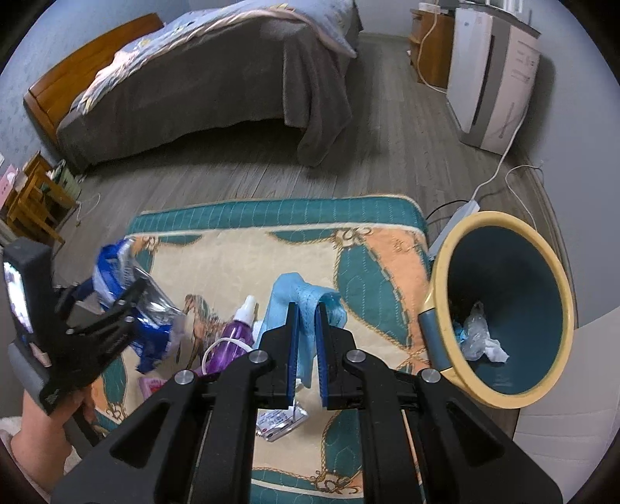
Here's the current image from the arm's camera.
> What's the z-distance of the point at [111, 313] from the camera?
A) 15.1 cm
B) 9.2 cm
A
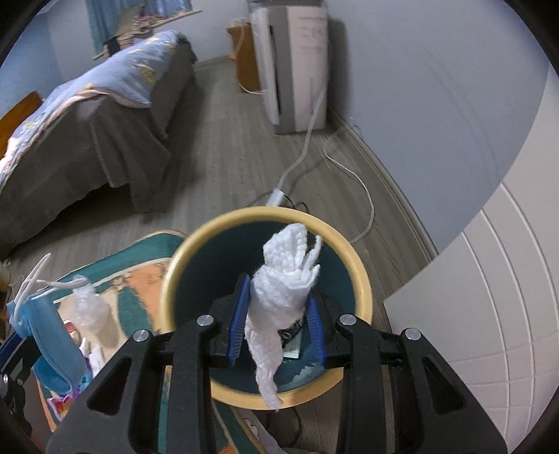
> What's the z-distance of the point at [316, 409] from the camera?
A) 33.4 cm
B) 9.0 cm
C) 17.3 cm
A
